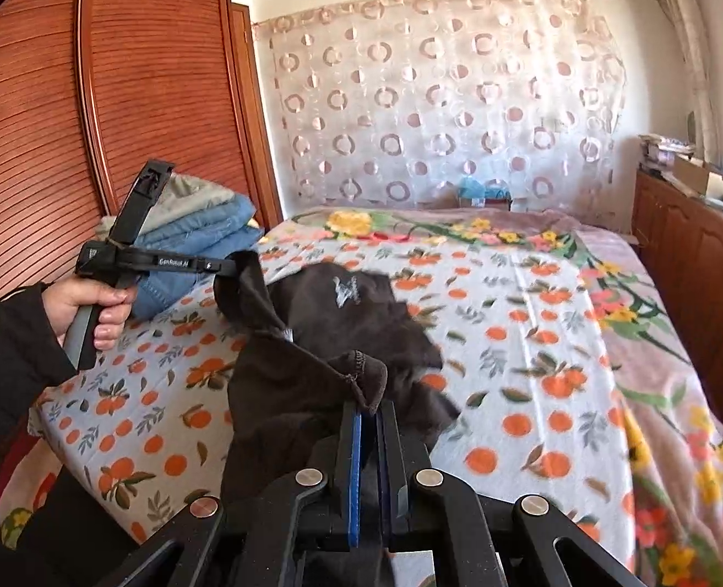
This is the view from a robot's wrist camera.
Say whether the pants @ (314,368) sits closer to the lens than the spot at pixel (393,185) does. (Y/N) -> Y
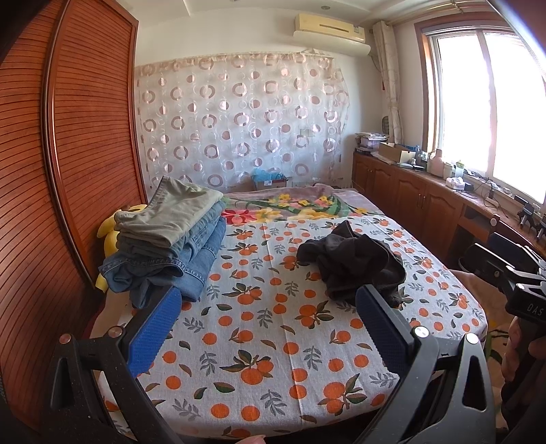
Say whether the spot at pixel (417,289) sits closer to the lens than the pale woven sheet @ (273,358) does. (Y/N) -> N
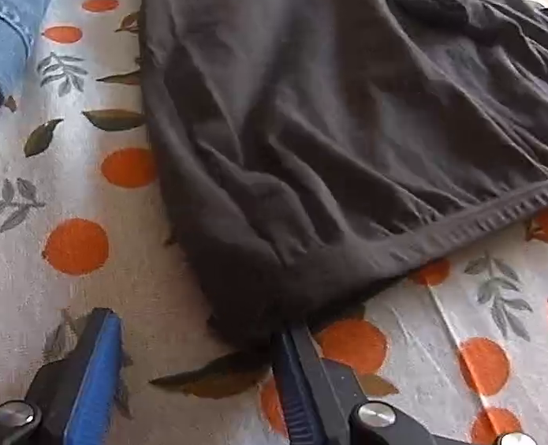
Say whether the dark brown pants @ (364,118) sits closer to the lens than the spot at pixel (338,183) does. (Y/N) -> N
